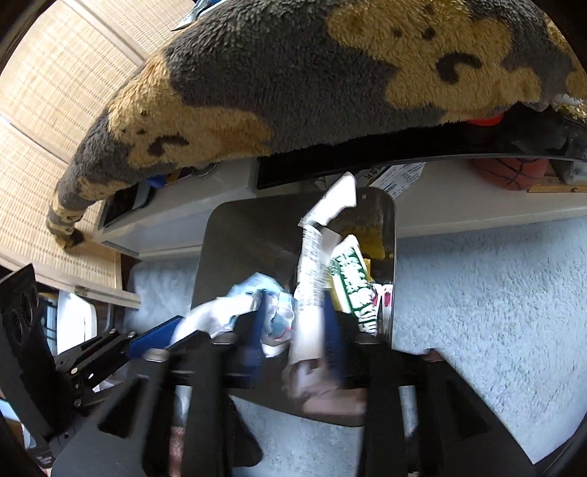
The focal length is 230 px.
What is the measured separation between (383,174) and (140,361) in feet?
1.18

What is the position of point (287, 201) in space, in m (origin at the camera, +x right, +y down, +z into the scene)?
(-0.005, -0.037, 0.209)

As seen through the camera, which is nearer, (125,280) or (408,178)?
(408,178)

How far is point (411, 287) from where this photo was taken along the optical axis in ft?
1.14

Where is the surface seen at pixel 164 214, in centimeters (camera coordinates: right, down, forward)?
(-20.5, -4.3, 31.5)

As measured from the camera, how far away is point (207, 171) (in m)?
0.28

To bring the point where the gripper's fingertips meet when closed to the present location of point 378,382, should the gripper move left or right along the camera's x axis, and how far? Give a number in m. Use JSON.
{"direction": "right", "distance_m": 0.025}

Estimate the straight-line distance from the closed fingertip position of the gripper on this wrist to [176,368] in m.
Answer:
0.08

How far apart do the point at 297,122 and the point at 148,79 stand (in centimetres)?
10.2

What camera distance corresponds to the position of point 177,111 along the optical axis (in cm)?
11.1

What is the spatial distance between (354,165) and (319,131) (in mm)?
88

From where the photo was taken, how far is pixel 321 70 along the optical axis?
0.297ft

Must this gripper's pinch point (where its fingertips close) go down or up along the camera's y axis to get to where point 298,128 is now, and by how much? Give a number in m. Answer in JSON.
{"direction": "up", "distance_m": 0.110}

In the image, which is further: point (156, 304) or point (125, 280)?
point (125, 280)

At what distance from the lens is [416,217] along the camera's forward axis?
345 mm

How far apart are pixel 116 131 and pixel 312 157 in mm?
194

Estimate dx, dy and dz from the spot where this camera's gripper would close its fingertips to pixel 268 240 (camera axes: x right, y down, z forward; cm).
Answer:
(-2.4, -3.7, 7.5)

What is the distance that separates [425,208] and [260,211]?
28.1 centimetres

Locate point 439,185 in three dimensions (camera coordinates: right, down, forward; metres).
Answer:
(0.241, -0.091, 0.307)

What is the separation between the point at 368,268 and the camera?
161 mm

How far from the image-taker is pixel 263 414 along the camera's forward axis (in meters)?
0.37

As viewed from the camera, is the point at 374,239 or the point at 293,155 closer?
the point at 374,239

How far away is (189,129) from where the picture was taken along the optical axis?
130 millimetres

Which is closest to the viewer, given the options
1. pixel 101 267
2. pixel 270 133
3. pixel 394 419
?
pixel 394 419

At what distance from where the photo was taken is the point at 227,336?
0.273ft

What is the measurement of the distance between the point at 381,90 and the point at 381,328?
15.2 cm

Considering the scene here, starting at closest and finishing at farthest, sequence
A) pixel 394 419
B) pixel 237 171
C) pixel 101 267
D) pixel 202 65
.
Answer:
pixel 394 419 < pixel 202 65 < pixel 237 171 < pixel 101 267
